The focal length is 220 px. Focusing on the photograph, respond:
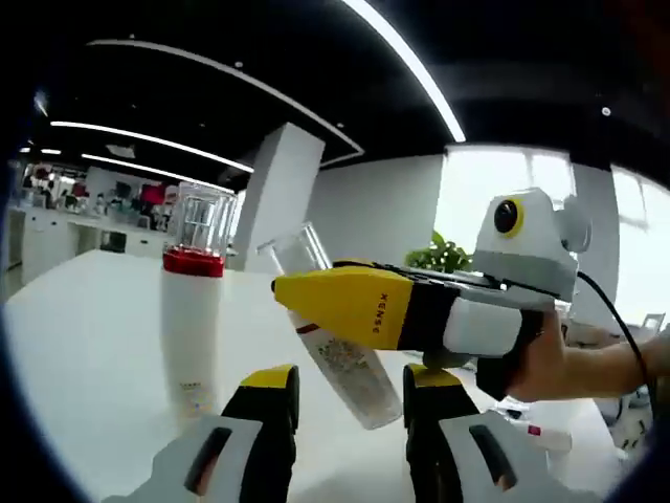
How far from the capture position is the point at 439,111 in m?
1.651

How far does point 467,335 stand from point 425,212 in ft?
8.759

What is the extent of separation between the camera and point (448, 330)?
7.8 cm

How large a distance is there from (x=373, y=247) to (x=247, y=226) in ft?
5.446

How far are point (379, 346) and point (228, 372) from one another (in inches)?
7.67

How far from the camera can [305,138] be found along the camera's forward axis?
2693 mm

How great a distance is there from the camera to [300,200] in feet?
9.356

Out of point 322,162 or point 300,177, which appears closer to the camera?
point 300,177

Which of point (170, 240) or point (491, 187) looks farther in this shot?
point (491, 187)

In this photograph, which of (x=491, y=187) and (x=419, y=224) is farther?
(x=419, y=224)

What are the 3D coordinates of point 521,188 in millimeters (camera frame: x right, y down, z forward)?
(1918, -836, 1748)

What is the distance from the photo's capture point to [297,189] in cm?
278.7

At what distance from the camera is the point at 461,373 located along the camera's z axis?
0.990 ft

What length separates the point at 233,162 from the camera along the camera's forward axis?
12.584ft

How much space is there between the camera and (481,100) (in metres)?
1.490

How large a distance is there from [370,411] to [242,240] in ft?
9.358

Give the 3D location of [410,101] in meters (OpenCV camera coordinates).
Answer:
(0.713, -1.792, 1.873)

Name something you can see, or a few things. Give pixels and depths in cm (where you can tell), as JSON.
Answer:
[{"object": "green plant", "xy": [446, 254], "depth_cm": 91.8}, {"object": "white table", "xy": [84, 356]}]
